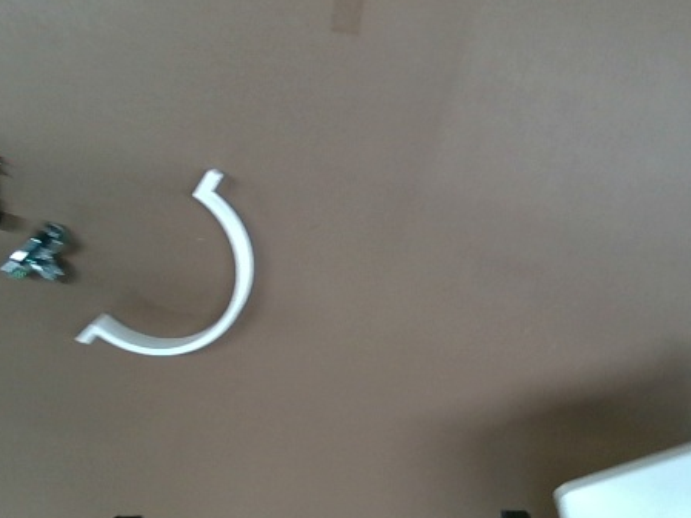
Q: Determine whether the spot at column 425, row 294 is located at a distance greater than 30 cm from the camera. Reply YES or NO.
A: YES
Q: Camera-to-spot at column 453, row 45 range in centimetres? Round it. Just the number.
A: 50
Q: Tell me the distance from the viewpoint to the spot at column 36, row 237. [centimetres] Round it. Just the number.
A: 53
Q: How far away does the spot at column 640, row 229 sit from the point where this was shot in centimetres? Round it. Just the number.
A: 53
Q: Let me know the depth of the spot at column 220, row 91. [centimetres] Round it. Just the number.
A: 51
